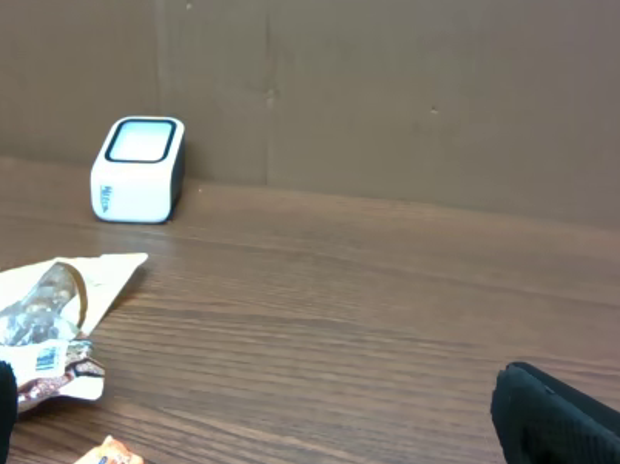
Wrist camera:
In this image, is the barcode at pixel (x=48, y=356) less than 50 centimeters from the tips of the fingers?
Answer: Yep
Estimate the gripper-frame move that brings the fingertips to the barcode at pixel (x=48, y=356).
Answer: 13.2 centimeters left, 14.7 centimeters down, 17.1 centimeters forward
